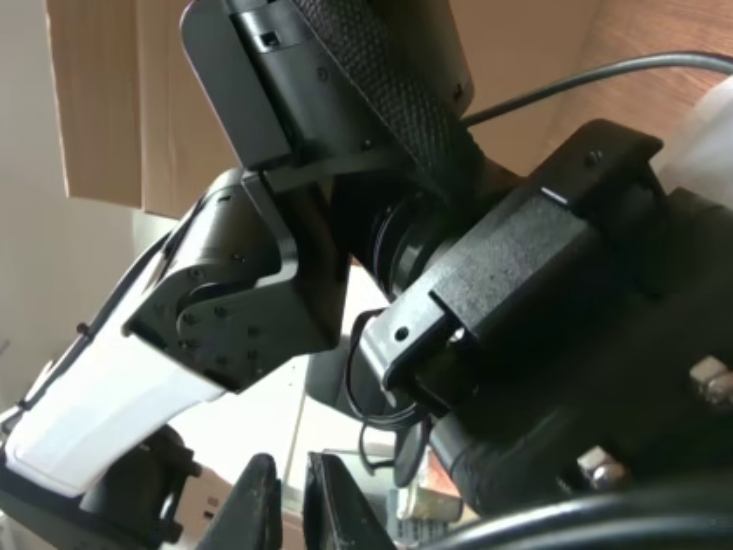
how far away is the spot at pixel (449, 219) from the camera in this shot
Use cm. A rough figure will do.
16 cm
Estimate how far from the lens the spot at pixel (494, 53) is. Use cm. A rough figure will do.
74 cm
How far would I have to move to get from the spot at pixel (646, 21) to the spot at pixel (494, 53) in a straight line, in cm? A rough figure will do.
19 cm
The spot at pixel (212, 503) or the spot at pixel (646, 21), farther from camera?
the spot at pixel (646, 21)
